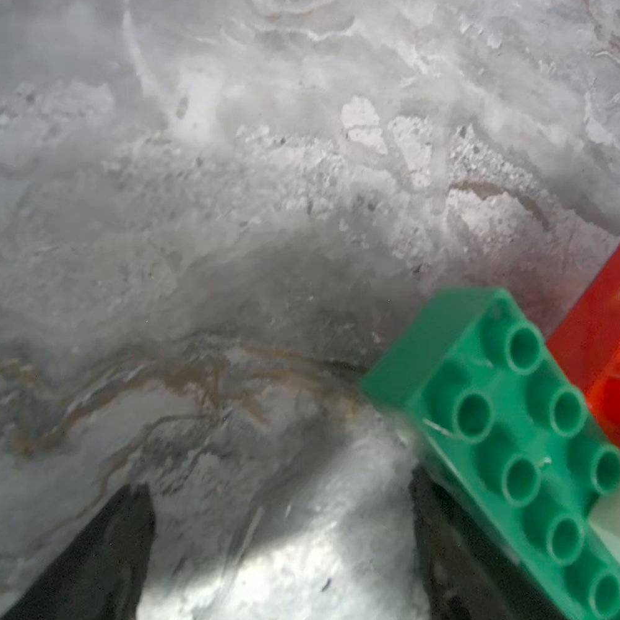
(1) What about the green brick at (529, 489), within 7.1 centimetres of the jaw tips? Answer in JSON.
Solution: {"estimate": true}
